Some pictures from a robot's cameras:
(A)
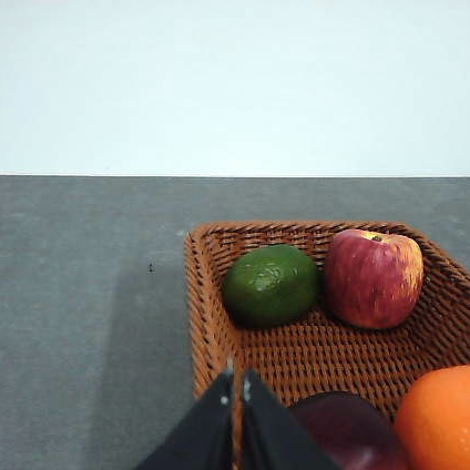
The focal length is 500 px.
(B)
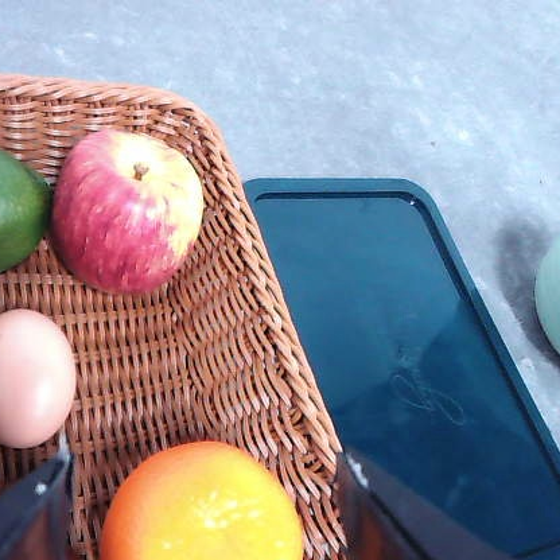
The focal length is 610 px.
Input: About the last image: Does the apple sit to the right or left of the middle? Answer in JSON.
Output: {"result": "left"}
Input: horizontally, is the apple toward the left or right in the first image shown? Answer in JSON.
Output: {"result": "right"}
